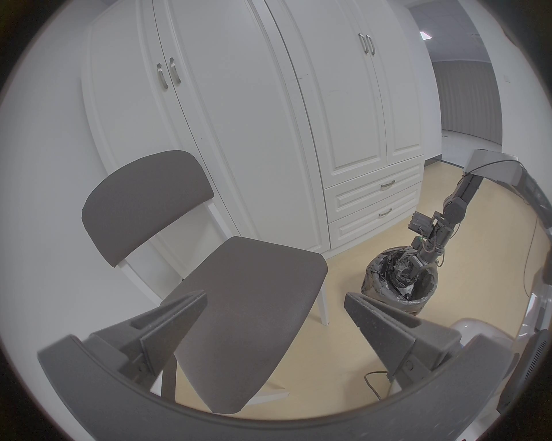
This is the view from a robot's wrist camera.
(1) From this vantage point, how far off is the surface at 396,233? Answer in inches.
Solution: 31.7 inches
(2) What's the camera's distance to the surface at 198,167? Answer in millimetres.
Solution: 436 millimetres
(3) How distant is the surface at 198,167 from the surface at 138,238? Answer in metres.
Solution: 0.280 metres
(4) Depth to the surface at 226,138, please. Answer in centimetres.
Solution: 44.8 centimetres
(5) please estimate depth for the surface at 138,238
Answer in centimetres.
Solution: 30.5 centimetres
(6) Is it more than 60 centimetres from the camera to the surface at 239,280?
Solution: No
